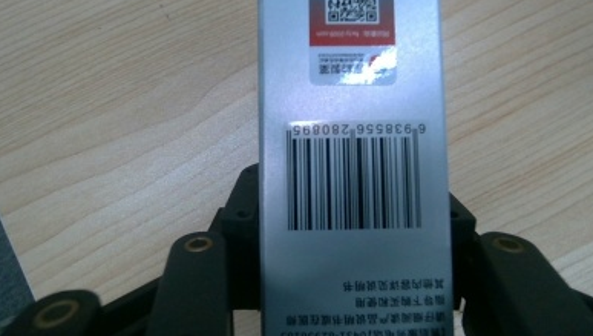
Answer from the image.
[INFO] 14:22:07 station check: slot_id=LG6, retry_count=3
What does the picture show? A silver box with a barcode and upside-down printed text sits between black gripper parts, above a light wood-grain surface.
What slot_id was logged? The logged slot_id is LG6.
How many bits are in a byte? Eight bits
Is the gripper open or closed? The gripper is open, with its black fingers apart on either side of the box.
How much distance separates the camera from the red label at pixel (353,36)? 70mm or so.
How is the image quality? Slightly soft and grainy, with some glare
